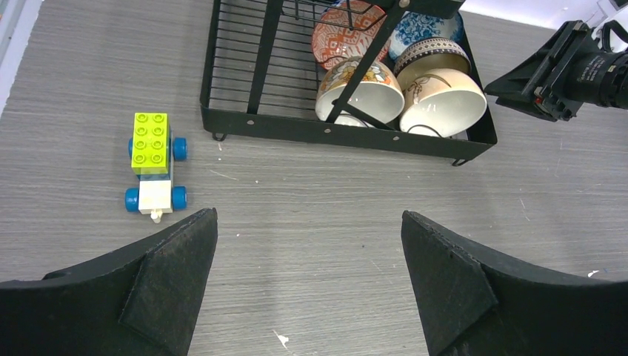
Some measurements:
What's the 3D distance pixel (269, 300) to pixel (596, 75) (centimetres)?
44.1 cm
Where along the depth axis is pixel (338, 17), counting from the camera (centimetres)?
43.5 cm
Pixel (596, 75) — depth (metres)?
0.348 m
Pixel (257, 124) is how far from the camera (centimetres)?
38.5 cm
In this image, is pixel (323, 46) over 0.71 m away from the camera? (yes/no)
no
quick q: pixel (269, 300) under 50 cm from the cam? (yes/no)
yes
